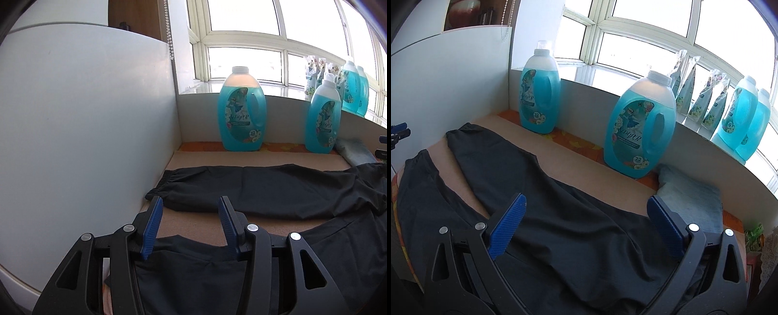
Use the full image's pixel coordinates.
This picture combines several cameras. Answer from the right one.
How far from the camera would you say the large jug at (642, 126) is (mm)? Just the number.
318
From where this photo was taken, how far away is the folded light-blue cloth at (693, 201) (mm)? Just the number.
320
At what distance from the camera does the pants at (565, 232) appear (mm)? Just the number.
239
Find the real distance, not the image one, between the pants at (565, 232) and point (567, 188). Report lengths in mm. Just the number.
116
Camera-to-point (696, 140) range (mm)? Just the number.
331
Which has more distance from the camera: point (610, 129) or point (631, 91)?
point (610, 129)
What is the depth value of point (649, 270) (mm)? Just the number.
193
